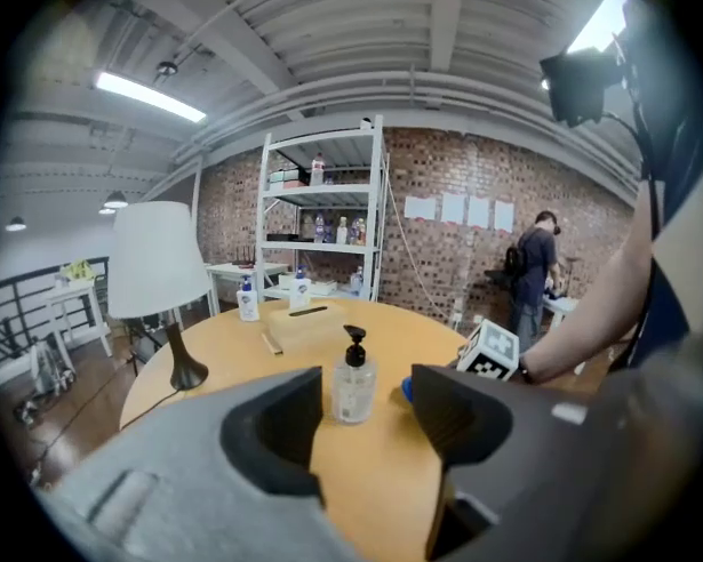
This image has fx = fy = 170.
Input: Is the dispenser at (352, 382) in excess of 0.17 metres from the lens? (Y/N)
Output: Y
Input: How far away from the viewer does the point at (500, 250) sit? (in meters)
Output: Approx. 1.34 metres
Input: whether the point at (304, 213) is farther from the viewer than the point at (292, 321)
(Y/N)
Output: Y
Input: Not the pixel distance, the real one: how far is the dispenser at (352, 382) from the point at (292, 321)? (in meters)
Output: Approx. 0.29 metres
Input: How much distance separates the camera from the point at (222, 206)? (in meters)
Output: Approx. 2.19 metres
